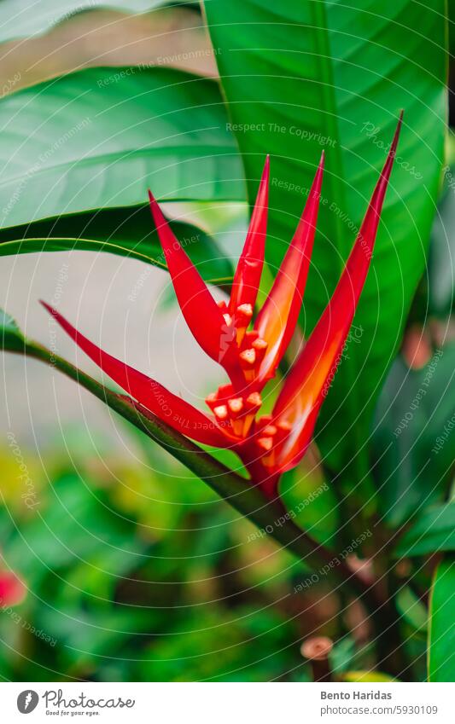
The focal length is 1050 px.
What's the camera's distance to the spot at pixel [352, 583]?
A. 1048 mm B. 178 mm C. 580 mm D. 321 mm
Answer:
D.
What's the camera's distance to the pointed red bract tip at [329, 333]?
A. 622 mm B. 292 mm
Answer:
B.
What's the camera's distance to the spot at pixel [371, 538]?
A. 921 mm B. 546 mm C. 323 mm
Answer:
C.
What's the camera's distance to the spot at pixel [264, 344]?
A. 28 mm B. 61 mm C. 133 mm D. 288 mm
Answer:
D.
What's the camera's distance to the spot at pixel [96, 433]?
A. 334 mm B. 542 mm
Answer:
A.
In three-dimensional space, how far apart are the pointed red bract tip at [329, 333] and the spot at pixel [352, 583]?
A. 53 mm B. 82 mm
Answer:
B.
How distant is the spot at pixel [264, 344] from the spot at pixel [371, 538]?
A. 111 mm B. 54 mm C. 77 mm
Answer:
C.
